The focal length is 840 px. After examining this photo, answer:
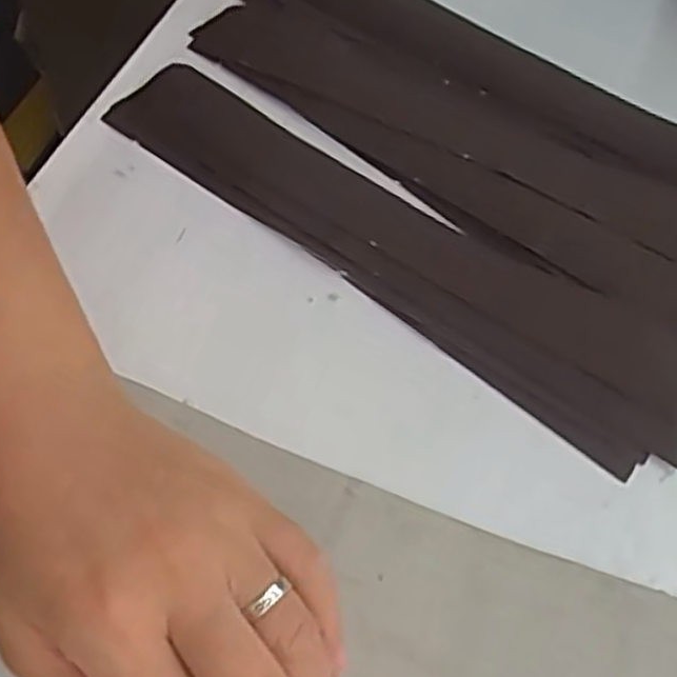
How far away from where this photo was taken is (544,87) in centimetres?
39.0

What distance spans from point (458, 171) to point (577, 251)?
6.1 cm

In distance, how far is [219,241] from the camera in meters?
0.344

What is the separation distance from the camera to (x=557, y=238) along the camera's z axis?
342mm

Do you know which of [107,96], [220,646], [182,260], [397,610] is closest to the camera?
[220,646]

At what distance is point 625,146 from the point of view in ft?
1.211

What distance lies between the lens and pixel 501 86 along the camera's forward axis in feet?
1.263

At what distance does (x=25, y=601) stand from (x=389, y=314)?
0.535ft

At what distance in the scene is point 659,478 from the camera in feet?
0.962

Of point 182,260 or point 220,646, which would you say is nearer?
point 220,646

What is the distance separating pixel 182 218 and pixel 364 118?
3.60 inches

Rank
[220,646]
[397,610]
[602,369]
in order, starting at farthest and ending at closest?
1. [602,369]
2. [397,610]
3. [220,646]

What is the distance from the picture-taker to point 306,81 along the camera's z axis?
38.0 centimetres

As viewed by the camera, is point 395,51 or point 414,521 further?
point 395,51

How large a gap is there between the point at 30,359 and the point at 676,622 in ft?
0.713

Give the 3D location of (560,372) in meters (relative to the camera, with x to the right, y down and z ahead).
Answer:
(0.082, 0.012, 0.308)

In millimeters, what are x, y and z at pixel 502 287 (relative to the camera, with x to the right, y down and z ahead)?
(64, -20, 325)

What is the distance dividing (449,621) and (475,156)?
0.635 feet

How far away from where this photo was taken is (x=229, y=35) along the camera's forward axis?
0.397m

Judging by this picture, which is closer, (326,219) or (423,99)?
(326,219)

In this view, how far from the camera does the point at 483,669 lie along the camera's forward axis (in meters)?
0.259

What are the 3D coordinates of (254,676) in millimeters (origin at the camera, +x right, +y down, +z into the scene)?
(-20, 82, 209)

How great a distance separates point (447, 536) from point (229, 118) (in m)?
0.208
